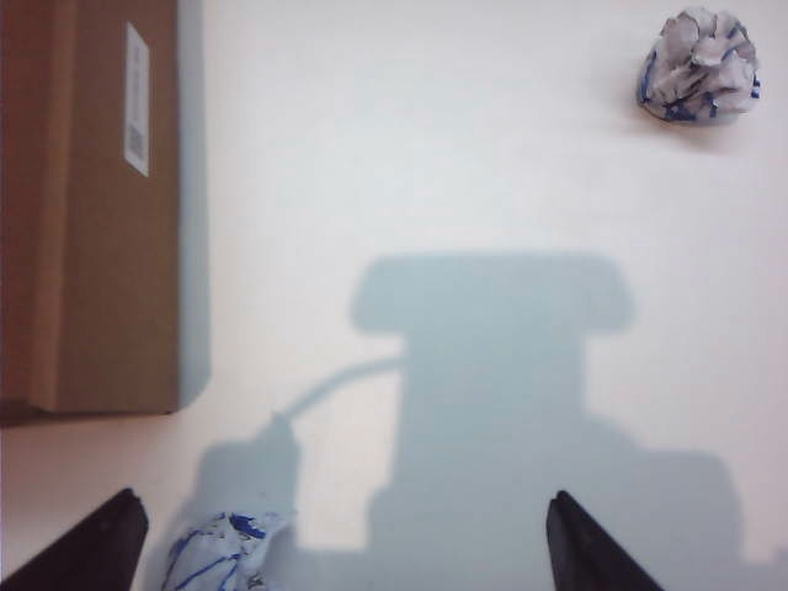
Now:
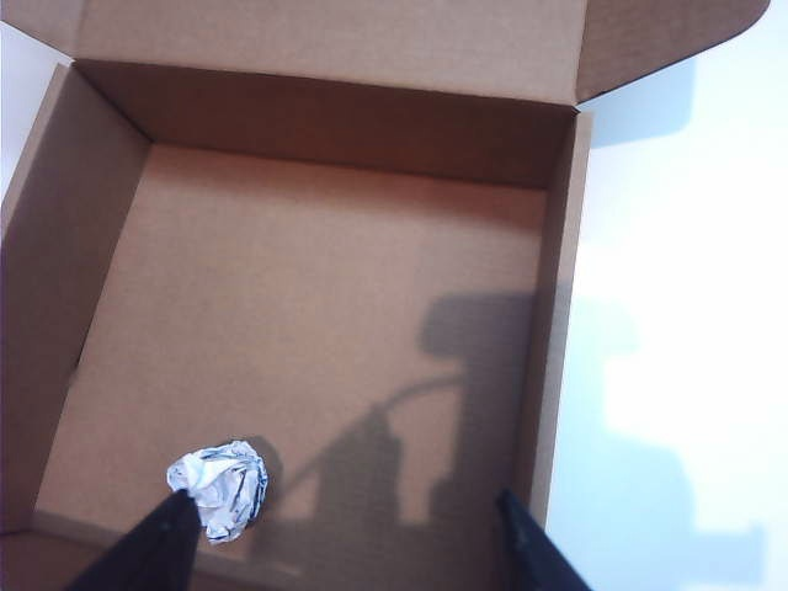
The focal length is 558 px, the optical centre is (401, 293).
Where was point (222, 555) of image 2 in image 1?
out of view
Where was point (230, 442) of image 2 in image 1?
out of view
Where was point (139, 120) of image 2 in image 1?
out of view
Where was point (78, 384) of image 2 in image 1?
out of view
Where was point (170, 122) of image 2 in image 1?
out of view
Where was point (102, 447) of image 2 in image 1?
out of view
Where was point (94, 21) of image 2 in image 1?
out of view
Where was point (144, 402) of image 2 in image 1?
out of view
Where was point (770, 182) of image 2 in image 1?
out of view
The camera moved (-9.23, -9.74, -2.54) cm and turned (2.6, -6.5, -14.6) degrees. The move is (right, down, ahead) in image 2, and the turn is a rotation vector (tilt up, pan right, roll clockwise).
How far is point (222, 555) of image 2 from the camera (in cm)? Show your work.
In image 1: out of view, so can't triangulate
Depth by eye: about 22.2 cm
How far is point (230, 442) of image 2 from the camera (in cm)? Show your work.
In image 1: out of view, so can't triangulate
Depth by eye: about 22.8 cm
